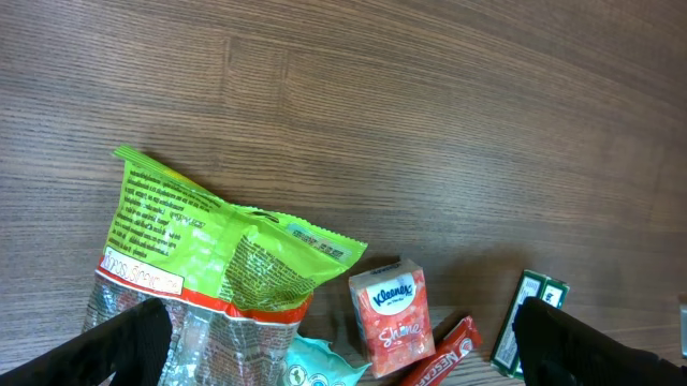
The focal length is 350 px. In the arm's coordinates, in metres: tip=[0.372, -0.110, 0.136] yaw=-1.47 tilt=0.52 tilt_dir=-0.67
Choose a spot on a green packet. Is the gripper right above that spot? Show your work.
Green packet: pixel (237, 258)
Going straight down, the gripper lands at: (271, 236)
Offset right in the image ≈ -0.019 m
Offset up in the image ≈ -0.010 m
Image right, in the arm's axes = (cos(yaw), sin(yaw)) = (cos(-1.47), sin(-1.47)) = (0.101, -0.995)
Image up, in the arm's axes = (-sin(yaw), cos(yaw)) = (0.995, 0.101)
Move = offset right × image right + offset up × image up = -0.019 × (0.101, -0.995) + (-0.010) × (0.995, 0.101) = (-0.012, 0.018) m
Target = tip + move = (0.372, -0.110) + (-0.012, 0.018) = (0.360, -0.092) m
Length of the move = √((-0.012)² + 0.018²) = 0.022 m
Lined up (within 0.02 m)? 0.022 ≥ 0.02, so no
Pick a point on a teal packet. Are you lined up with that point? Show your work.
Teal packet: pixel (316, 366)
Going straight down, the gripper lands at: (271, 236)
Offset right in the image ≈ 0.032 m
Offset up in the image ≈ -0.094 m
Image right, in the arm's axes = (cos(yaw), sin(yaw)) = (cos(-1.47), sin(-1.47)) = (0.101, -0.995)
Image up, in the arm's axes = (-sin(yaw), cos(yaw)) = (0.995, 0.101)
Move = offset right × image right + offset up × image up = 0.032 × (0.101, -0.995) + (-0.094) × (0.995, 0.101) = (-0.090, -0.041) m
Target = tip + move = (0.372, -0.110) + (-0.090, -0.041) = (0.282, -0.151) m
Length of the move = √((-0.090)² + (-0.041)²) = 0.099 m
Lined up (within 0.02 m)? 0.099 ≥ 0.02, so no
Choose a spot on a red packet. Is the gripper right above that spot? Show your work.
Red packet: pixel (462, 341)
Going straight down, the gripper lands at: (271, 236)
Offset right in the image ≈ 0.167 m
Offset up in the image ≈ -0.110 m
Image right, in the arm's axes = (cos(yaw), sin(yaw)) = (cos(-1.47), sin(-1.47)) = (0.101, -0.995)
Image up, in the arm's axes = (-sin(yaw), cos(yaw)) = (0.995, 0.101)
Move = offset right × image right + offset up × image up = 0.167 × (0.101, -0.995) + (-0.110) × (0.995, 0.101) = (-0.093, -0.177) m
Target = tip + move = (0.372, -0.110) + (-0.093, -0.177) = (0.279, -0.287) m
Length of the move = √((-0.093)² + (-0.177)²) = 0.200 m
Lined up (within 0.02 m)? 0.200 ≥ 0.02, so no
